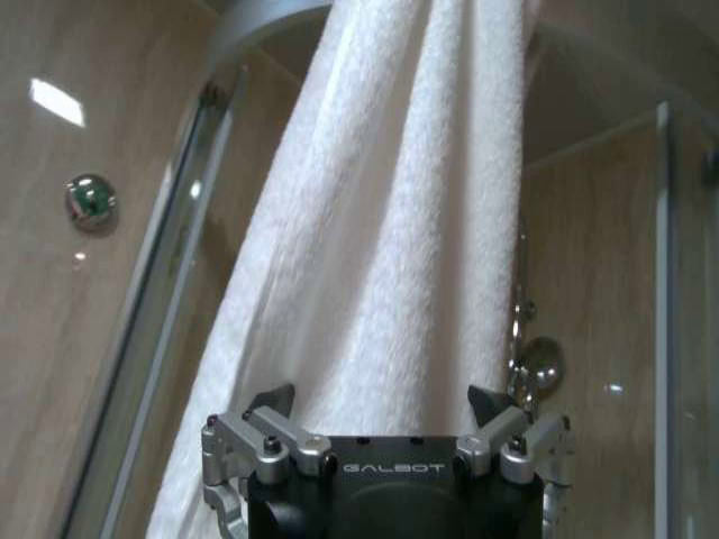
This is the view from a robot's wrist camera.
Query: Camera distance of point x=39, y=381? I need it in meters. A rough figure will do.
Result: 0.61
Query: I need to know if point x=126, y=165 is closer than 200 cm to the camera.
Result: Yes.
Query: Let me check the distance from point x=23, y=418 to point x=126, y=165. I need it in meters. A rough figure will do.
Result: 0.36
